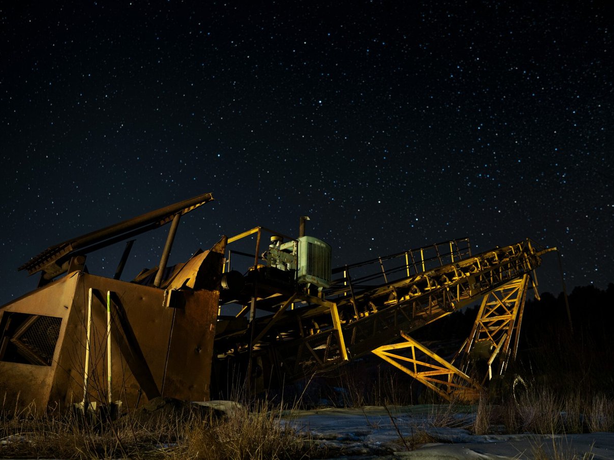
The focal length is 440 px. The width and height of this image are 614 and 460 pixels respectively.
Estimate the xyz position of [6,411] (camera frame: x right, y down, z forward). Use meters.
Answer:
(-4.22, 2.56, 6.10)

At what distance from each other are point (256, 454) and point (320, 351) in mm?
8599

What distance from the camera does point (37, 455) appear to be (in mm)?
3673

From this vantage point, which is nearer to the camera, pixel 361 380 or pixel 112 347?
pixel 112 347

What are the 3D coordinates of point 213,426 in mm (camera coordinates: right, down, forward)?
(-963, 2031, 4499)

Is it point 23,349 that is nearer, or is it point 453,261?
point 23,349

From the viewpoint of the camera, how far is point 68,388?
6372mm

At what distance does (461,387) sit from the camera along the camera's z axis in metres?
12.3

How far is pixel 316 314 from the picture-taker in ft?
38.1

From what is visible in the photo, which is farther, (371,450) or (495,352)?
(495,352)

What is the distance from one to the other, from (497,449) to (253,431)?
2.00 metres

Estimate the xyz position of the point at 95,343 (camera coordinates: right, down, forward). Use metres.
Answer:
(-3.15, 1.71, 6.48)

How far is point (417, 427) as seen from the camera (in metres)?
4.61

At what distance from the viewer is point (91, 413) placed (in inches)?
200

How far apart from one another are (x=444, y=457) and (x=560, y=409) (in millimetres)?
3857

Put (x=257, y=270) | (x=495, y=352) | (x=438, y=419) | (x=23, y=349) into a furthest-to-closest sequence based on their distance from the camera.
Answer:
1. (x=495, y=352)
2. (x=257, y=270)
3. (x=23, y=349)
4. (x=438, y=419)

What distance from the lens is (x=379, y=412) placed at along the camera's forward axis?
7.67 m

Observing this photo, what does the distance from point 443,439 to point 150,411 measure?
3.24 metres

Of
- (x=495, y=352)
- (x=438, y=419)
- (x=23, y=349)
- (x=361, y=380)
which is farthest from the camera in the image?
(x=361, y=380)

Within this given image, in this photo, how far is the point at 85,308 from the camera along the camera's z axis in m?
6.70

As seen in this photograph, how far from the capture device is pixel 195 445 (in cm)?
320

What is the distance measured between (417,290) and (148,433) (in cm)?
1071

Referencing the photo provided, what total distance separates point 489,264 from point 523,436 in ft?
38.8
